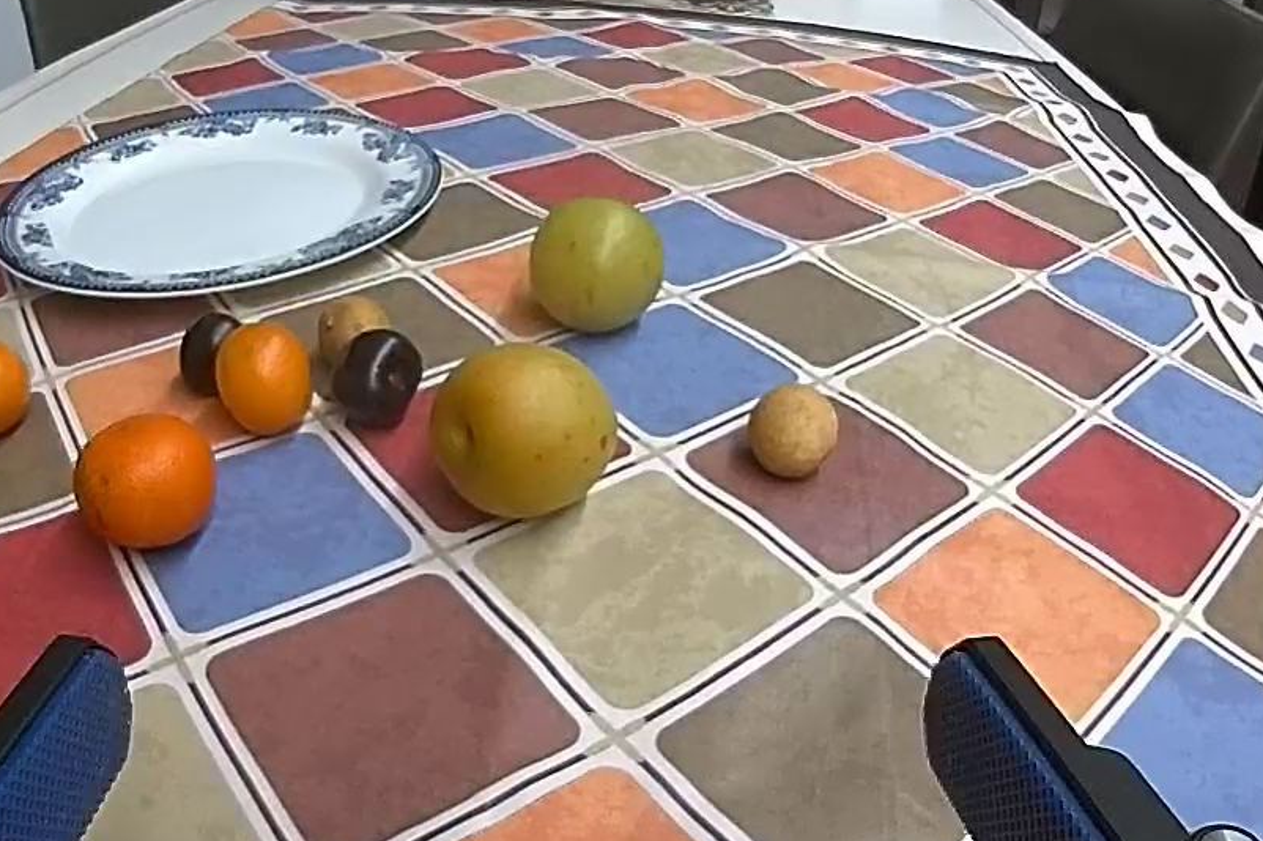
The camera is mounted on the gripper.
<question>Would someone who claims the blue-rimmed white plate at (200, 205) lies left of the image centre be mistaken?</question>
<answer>no</answer>
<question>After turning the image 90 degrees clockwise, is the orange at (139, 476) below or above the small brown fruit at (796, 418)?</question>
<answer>above</answer>
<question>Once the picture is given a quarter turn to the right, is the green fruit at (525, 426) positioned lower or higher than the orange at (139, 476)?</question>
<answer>lower</answer>
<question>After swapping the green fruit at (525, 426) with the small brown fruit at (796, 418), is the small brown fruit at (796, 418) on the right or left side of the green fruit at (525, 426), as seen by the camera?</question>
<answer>left</answer>
